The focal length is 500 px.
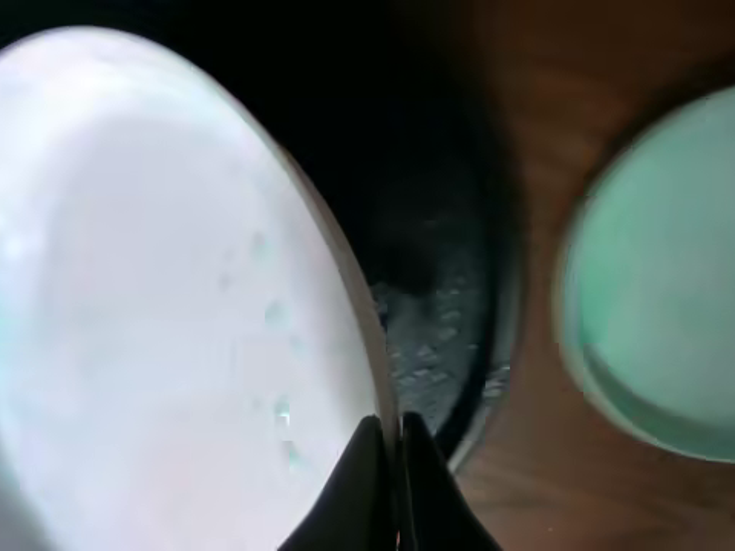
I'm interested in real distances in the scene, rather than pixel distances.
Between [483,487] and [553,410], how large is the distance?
6.2cm

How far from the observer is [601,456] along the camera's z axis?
277 mm

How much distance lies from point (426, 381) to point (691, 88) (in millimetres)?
195

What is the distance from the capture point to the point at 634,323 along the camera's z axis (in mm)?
252

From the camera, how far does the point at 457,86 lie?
236mm

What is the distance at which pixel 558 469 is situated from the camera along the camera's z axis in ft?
0.92

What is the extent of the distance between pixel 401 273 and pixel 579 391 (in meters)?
0.12

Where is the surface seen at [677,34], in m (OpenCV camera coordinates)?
(0.145, -0.113, 0.225)

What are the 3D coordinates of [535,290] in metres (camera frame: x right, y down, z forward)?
(0.088, 0.008, 0.258)

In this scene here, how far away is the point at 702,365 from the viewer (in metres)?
0.25

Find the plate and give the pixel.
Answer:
(127,306)

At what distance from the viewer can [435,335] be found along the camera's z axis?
0.26 meters

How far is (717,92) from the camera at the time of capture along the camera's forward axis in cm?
22.7

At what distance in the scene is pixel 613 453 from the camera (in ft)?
0.91

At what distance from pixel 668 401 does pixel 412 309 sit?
0.15m
